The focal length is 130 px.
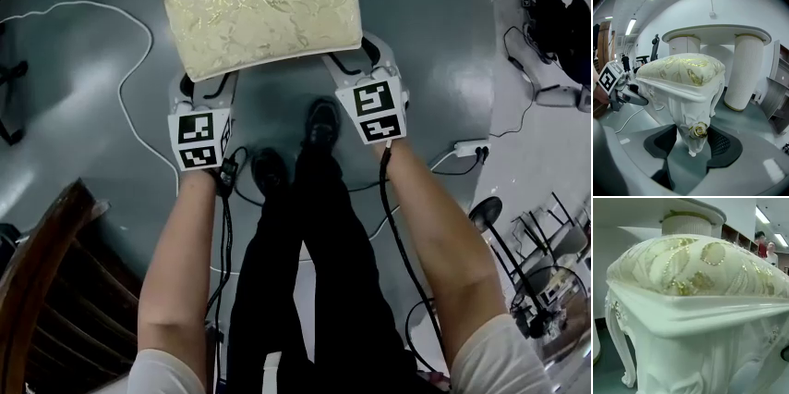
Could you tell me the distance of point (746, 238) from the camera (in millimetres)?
1652

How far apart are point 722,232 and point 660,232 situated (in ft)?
2.489

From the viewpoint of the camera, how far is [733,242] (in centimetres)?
152.2

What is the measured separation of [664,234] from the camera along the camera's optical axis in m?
0.708

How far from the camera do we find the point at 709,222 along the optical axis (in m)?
0.705

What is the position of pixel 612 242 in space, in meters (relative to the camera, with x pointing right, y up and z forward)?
(-0.515, 0.402, 0.809)

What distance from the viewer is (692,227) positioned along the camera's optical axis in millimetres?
653

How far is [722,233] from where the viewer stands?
1467mm

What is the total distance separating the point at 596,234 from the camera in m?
0.729

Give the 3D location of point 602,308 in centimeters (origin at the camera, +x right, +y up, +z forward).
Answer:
(-64.6, -5.6, 82.0)

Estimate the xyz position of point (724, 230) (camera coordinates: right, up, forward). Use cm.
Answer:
(37.5, 75.0, 145.2)

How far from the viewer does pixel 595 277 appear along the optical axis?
0.761 m

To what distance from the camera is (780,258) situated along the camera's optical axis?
520.4 centimetres
